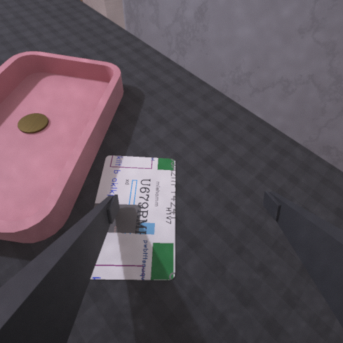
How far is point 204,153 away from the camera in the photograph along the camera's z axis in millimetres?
169

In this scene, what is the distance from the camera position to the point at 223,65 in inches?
17.33

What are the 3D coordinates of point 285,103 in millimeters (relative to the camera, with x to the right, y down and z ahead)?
(219, -131, 386)

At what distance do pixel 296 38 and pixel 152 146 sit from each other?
12.75 inches

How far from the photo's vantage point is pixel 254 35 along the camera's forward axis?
36.2cm

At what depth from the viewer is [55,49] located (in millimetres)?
240

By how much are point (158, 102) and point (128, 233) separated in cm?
13.0

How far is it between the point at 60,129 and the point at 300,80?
381mm

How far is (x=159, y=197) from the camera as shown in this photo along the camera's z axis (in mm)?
143

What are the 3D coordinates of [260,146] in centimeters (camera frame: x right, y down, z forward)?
(7.8, -2.2, 17.8)

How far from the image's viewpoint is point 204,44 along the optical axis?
0.448m

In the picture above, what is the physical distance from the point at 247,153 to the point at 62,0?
1.220ft

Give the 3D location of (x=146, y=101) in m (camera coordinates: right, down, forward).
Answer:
(-0.024, -0.068, 0.200)

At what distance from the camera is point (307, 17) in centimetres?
29.5

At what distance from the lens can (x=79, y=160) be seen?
13.5 cm

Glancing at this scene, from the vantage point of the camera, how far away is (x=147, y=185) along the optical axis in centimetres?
14.8
